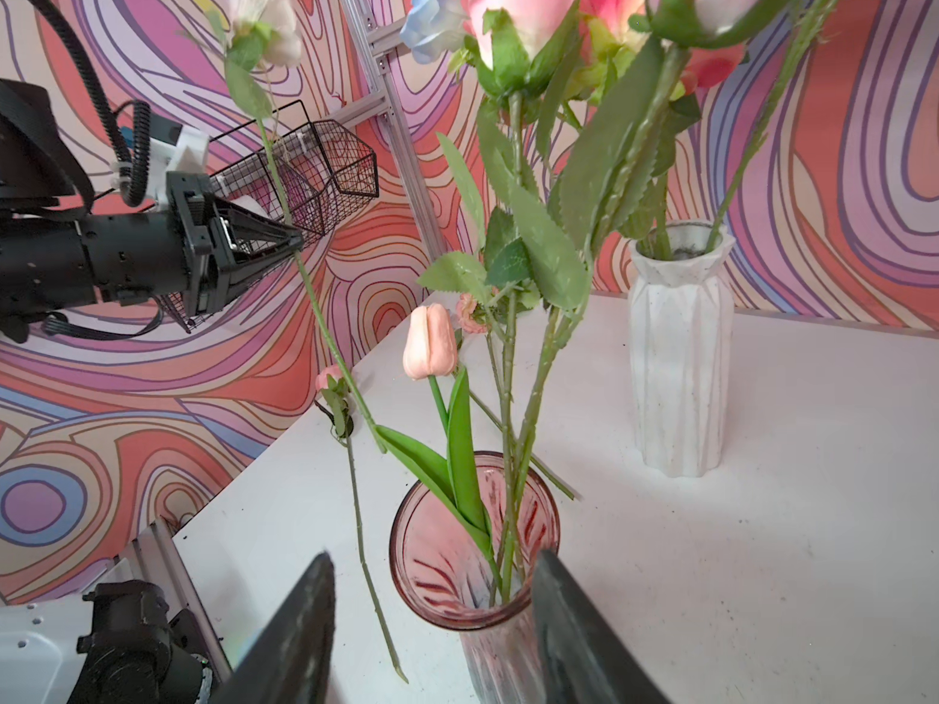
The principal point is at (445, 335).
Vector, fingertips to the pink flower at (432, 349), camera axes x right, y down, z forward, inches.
(0.2, -1.8, 5.7)
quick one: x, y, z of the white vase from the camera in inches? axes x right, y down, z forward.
(7.8, -1.3, 12.4)
